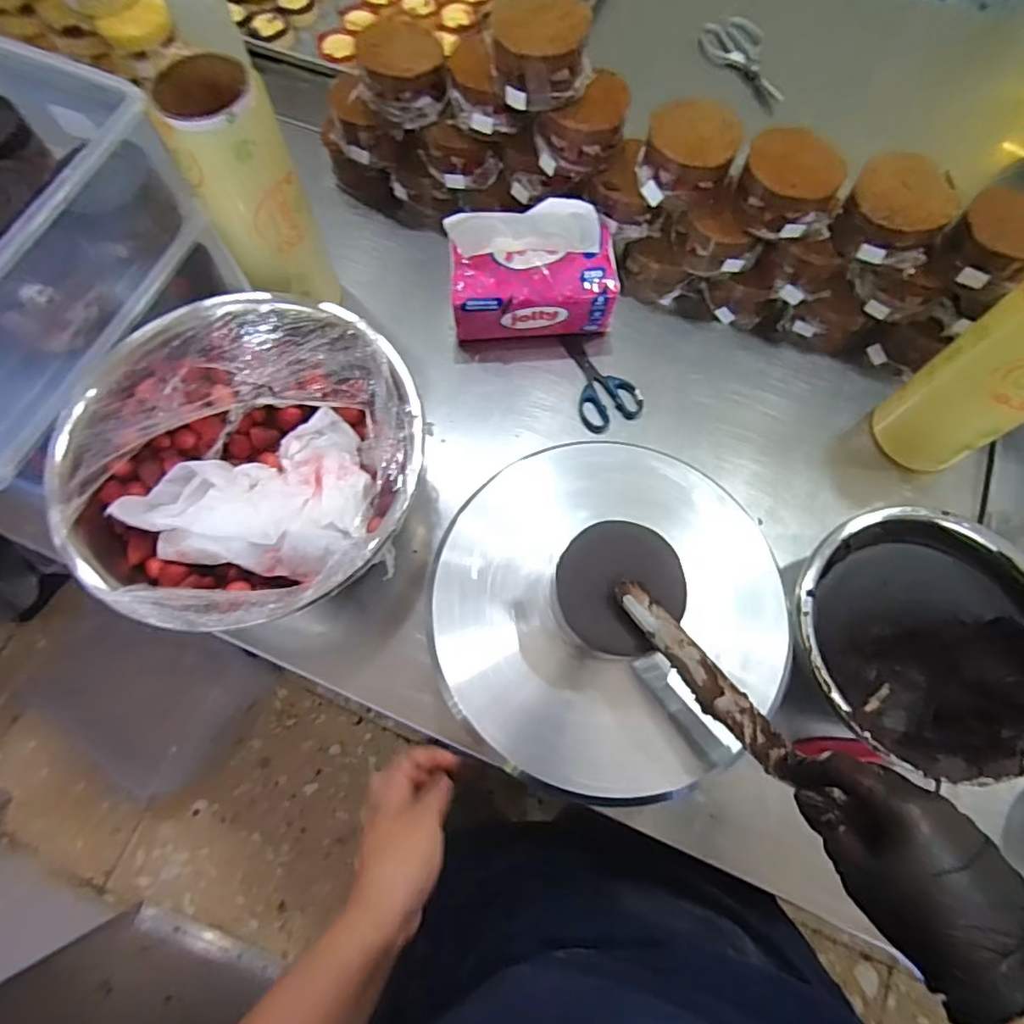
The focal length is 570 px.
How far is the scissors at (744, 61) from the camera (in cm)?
89.3
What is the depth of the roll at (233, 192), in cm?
59.7
